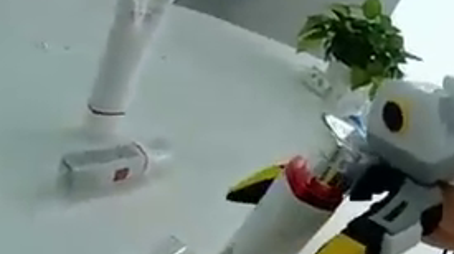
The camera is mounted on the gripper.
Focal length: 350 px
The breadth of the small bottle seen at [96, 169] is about 0.04 metres.
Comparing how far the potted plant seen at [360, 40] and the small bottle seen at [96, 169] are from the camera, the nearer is the small bottle.
